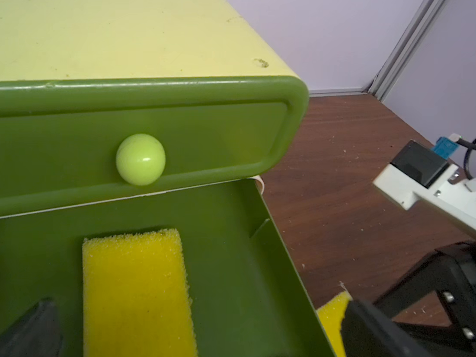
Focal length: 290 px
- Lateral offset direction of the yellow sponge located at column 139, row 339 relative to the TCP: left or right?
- Left
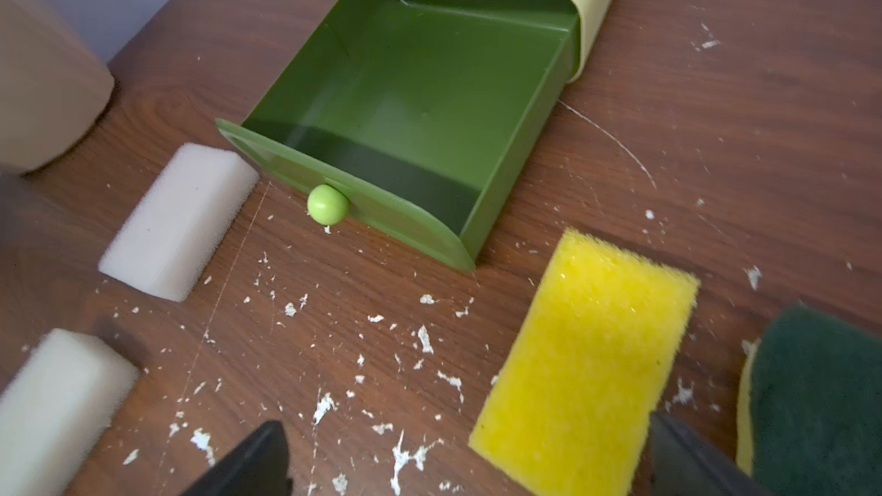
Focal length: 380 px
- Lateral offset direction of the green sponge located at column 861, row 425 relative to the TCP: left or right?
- Right
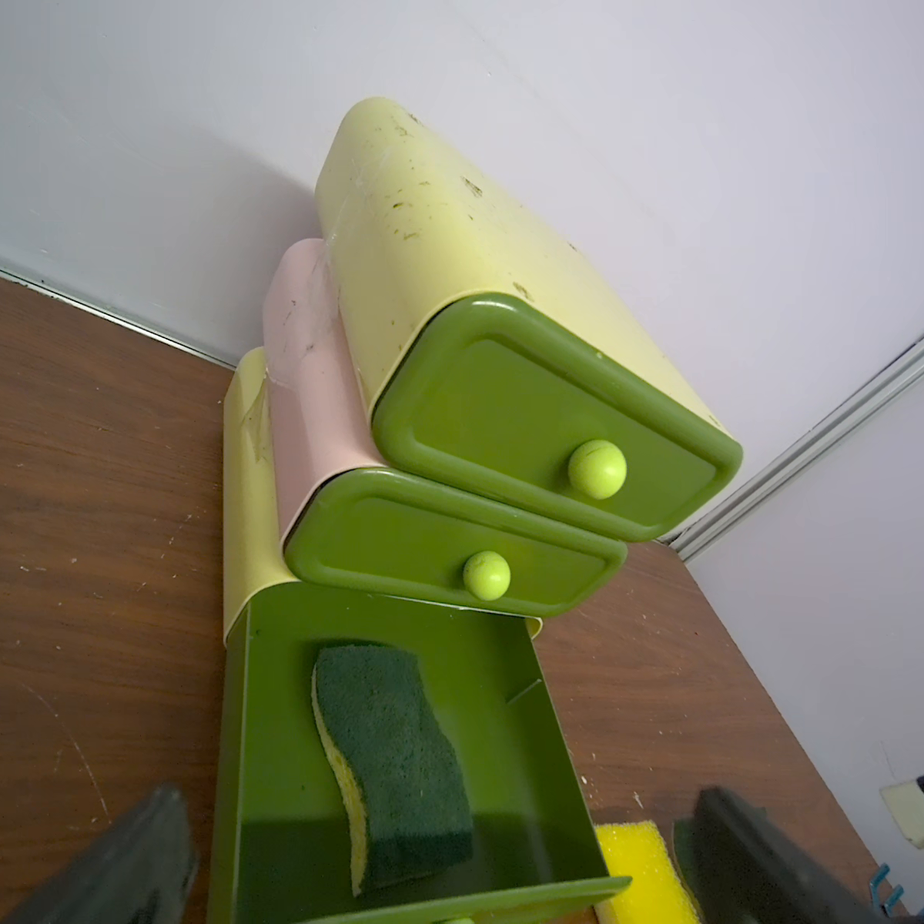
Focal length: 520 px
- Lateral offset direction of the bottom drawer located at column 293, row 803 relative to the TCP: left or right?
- Left
